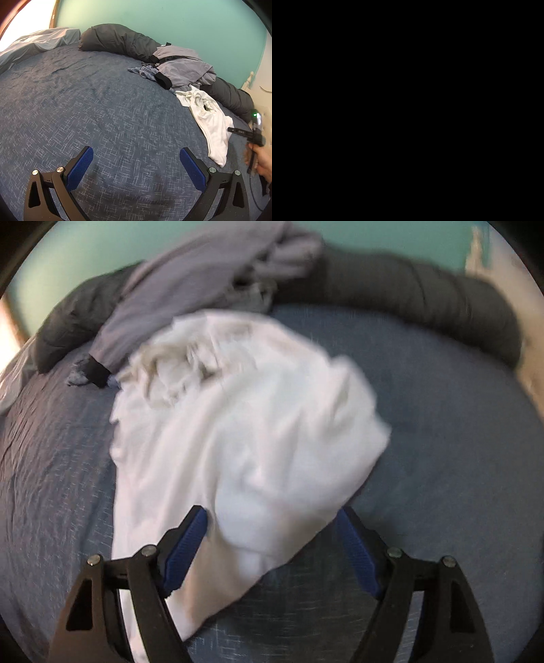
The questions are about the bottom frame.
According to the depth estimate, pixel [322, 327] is 0.318 m from the camera.
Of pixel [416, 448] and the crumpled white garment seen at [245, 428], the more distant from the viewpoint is pixel [416, 448].
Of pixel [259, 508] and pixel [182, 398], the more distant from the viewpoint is pixel [182, 398].
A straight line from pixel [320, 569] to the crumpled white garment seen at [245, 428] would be 0.117 m long.
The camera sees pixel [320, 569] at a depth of 0.132 m.
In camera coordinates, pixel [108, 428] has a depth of 0.207 m.
